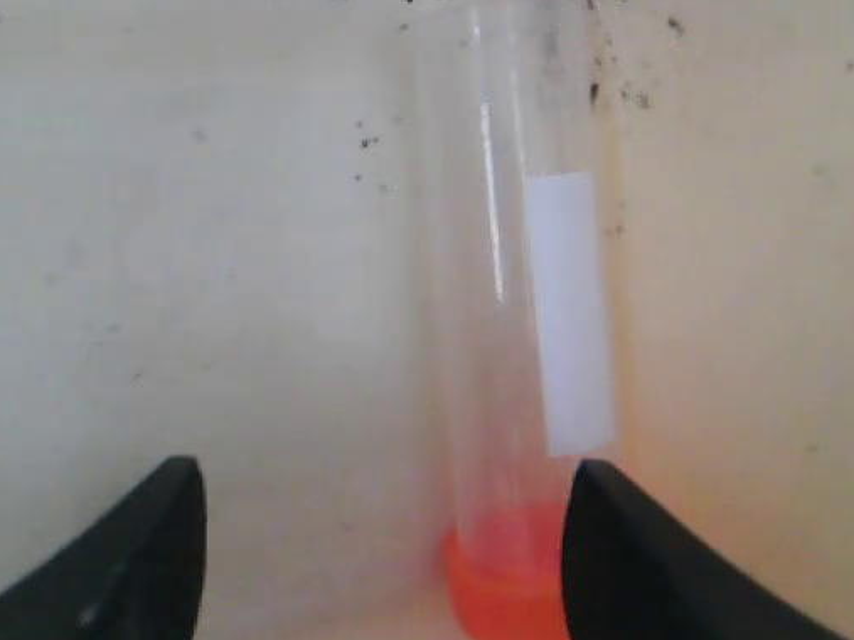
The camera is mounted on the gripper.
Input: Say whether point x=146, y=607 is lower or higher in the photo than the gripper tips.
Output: lower
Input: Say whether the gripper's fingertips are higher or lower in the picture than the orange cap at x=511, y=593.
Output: higher
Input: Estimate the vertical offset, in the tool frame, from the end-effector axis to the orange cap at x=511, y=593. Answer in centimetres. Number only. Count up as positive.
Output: -2.5
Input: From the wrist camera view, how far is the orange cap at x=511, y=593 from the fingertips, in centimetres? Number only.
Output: 3.5
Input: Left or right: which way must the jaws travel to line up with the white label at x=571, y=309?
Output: right
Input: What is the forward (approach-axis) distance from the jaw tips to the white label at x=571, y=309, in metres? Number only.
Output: 0.032
